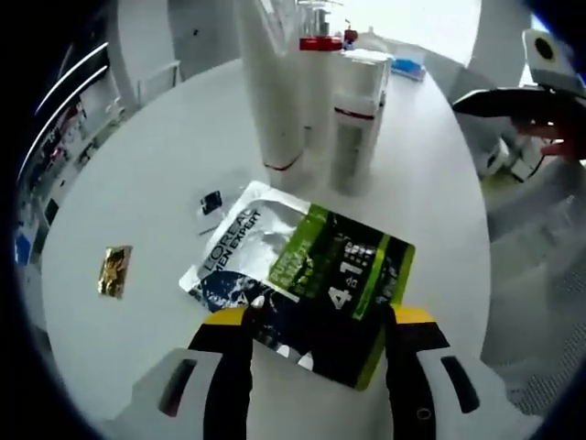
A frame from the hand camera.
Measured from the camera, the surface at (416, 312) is 8.6 cm away.
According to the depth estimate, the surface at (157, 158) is 23.5 cm from the camera.
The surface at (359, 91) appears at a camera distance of 9.5 cm.
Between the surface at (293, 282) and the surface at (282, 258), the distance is 2.1 cm.
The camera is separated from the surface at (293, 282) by 13.2 cm.
